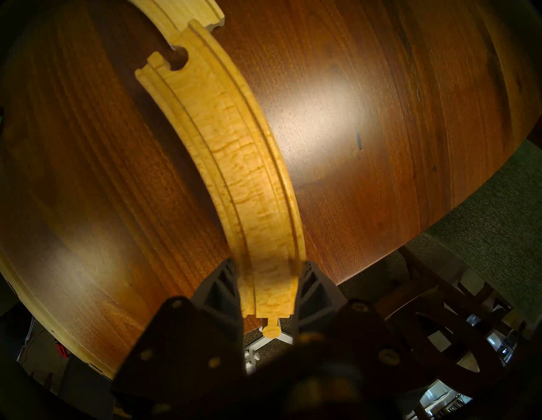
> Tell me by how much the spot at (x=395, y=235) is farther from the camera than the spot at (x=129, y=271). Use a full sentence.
Behind the spot at (x=129, y=271), at a greater camera distance, sits the spot at (x=395, y=235), by 4.2 cm.
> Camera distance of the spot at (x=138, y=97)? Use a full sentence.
The spot at (x=138, y=97) is at a depth of 12.8 cm.
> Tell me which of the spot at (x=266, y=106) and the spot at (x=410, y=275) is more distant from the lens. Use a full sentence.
Comparing how far the spot at (x=266, y=106) and the spot at (x=410, y=275) are from the camera, the farther is the spot at (x=410, y=275).
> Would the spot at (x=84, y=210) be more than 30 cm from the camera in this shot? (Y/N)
N
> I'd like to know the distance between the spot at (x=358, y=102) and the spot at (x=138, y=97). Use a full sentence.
The spot at (x=358, y=102) and the spot at (x=138, y=97) are 16.5 cm apart.
